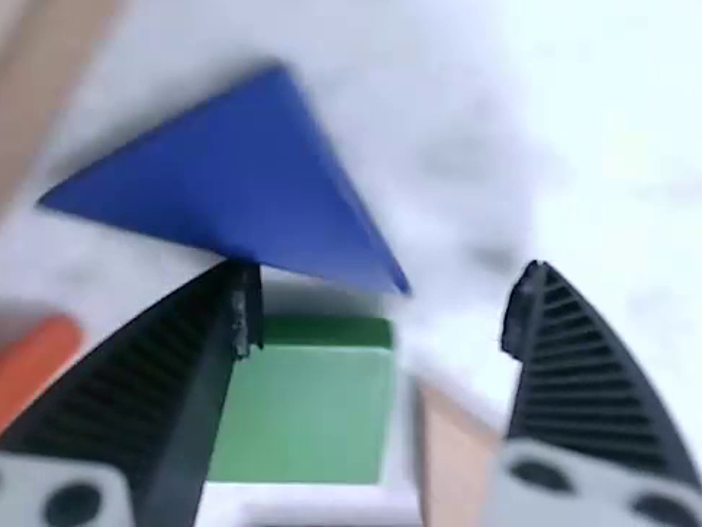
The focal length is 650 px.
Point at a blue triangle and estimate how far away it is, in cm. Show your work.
Pixel: (234, 185)
Opposite edges: (222, 255), (272, 65)
Size in pixels = sqrt((272 - 222)**2 + (255 - 65)**2) = 196 px
Physical size ~ 3.7 cm
Distance from the camera = focal length * physical size / size in pixels = 650 * 3.7 / 196 = 12.3 cm
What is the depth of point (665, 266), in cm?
12.6
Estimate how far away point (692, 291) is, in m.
0.129
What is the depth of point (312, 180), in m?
0.115
